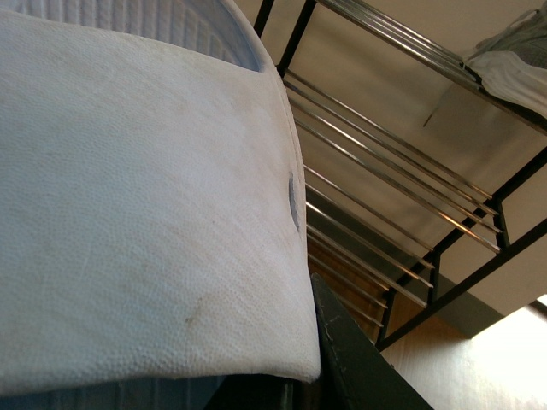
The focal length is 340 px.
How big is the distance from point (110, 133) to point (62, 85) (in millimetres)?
14

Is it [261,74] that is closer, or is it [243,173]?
[243,173]

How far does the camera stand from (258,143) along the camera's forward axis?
0.08 metres

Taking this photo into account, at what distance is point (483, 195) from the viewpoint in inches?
20.31

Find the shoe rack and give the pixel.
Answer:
[407, 192]

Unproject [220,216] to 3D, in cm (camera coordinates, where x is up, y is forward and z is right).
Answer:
(-0.1, 6.3, -1.0)

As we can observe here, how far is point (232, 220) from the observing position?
2.52 inches

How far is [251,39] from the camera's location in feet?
0.35

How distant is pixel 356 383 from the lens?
6.0 cm

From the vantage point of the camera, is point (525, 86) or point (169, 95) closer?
point (169, 95)

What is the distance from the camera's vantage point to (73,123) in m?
0.06

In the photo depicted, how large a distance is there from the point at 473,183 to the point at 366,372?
0.56 m

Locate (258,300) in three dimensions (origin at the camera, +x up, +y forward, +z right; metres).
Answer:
(-0.017, 0.063, -0.003)

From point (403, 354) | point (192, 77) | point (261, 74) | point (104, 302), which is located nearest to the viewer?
point (104, 302)

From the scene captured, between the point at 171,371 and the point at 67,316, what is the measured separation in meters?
0.02

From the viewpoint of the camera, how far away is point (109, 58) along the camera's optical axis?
6.7cm

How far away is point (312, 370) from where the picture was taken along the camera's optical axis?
0.213ft
